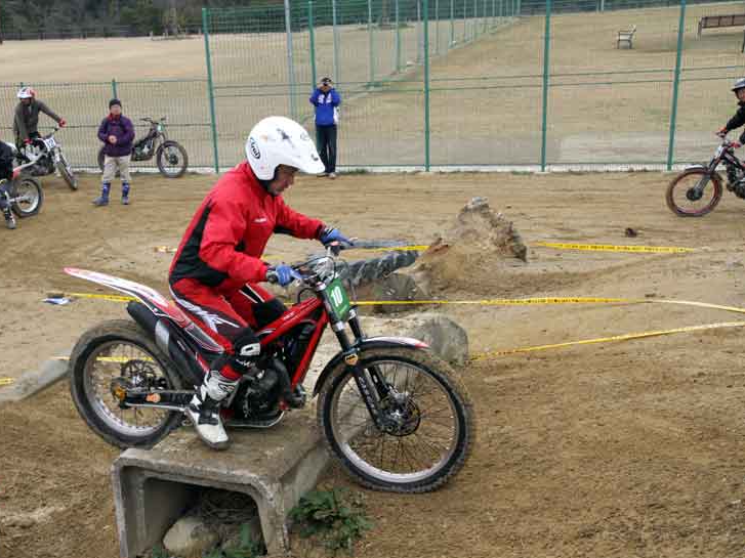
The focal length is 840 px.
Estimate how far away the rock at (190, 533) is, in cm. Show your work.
Endpoints: (163, 538), (218, 538)
Actual size ≈ 31.0 cm
Apparent size = 218 - 163 = 55 px
Depth = focal length × actual size / apparent size = 840 × 31.0 / 55 = 473.5 cm
